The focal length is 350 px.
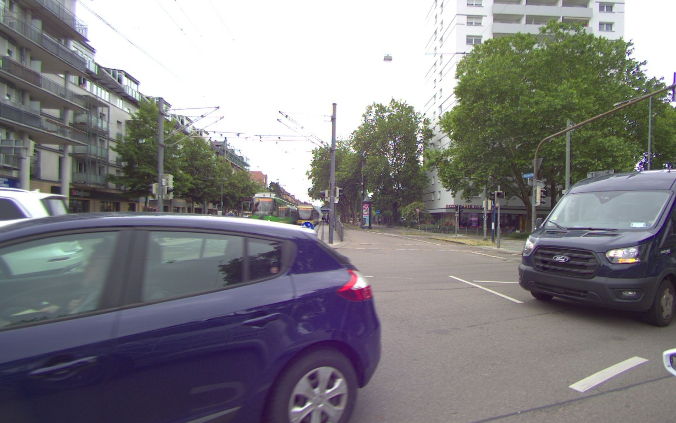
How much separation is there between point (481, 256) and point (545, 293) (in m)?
8.33

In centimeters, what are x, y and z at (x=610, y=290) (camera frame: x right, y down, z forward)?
(389, 108, 494)

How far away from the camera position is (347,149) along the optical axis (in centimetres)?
7733

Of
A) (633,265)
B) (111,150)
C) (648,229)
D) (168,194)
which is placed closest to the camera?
(633,265)

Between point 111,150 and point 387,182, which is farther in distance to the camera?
point 387,182

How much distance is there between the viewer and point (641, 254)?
4.99 metres

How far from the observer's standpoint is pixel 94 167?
37.2m

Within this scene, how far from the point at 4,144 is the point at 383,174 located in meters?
47.3

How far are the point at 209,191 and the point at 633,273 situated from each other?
55.9 m

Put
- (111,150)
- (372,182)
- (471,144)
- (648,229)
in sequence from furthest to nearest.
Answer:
(372,182) > (111,150) > (471,144) > (648,229)

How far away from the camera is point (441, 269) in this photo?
33.3 feet

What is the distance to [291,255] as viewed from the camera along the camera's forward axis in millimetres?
2405

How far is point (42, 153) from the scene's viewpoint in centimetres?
3042

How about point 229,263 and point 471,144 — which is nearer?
point 229,263

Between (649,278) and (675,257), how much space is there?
2.95 ft

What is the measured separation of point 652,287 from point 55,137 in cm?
3442

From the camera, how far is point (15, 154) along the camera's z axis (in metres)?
22.7

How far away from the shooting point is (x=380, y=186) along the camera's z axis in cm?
6125

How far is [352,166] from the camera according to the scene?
213ft

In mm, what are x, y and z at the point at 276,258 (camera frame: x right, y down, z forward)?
(-432, 316, 2468)

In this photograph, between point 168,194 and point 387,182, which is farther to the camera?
point 387,182

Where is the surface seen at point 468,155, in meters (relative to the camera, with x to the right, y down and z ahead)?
(13.46, -5.52, 35.79)

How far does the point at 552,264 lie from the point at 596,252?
65 centimetres
